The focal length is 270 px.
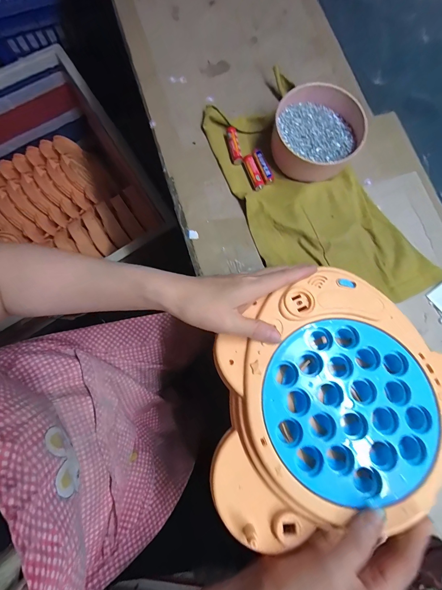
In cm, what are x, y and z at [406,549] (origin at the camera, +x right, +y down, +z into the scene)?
(15.8, 21.7, 23.2)

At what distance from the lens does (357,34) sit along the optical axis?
0.427 meters

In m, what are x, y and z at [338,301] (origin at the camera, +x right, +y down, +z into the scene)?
(0.128, 0.007, 0.294)

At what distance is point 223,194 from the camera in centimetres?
36.4

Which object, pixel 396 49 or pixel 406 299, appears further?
pixel 396 49

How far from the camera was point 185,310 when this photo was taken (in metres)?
0.257

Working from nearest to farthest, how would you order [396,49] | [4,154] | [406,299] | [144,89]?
1. [406,299]
2. [144,89]
3. [396,49]
4. [4,154]

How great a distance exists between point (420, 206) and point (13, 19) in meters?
1.171

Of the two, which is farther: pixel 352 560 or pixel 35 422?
pixel 35 422

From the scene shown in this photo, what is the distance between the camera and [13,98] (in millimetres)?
752

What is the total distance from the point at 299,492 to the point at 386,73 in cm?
57.8

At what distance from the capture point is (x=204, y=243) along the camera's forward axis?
0.355 m

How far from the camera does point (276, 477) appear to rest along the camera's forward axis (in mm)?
243

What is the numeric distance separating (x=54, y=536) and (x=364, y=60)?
0.681m

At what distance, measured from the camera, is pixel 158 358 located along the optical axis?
47.1 cm

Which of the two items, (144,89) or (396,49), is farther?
(396,49)

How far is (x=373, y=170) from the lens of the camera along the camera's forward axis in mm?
376

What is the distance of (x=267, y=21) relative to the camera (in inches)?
16.01

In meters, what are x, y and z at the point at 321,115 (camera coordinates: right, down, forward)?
(0.134, -0.240, 0.362)

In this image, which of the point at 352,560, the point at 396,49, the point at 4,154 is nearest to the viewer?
the point at 352,560

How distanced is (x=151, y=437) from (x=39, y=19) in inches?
47.07

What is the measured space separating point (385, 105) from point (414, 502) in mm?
498

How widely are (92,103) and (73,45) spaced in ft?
0.772
